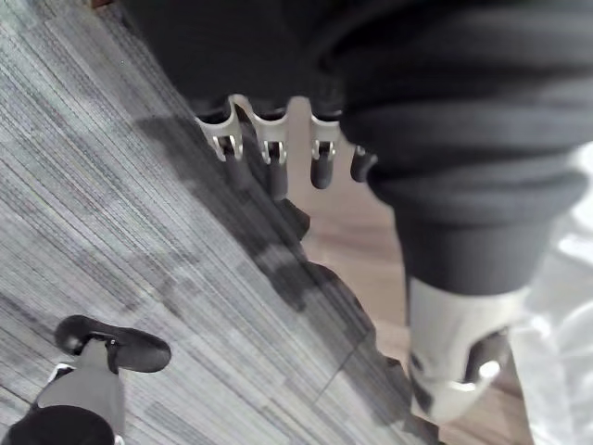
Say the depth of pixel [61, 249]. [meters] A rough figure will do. 0.47 m
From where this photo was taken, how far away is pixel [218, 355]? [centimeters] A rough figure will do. 63 cm
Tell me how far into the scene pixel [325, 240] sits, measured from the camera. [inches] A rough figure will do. 18 in
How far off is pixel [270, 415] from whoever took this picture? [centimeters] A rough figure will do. 72 cm
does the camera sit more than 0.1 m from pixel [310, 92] no
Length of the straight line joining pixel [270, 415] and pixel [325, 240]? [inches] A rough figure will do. 21 in
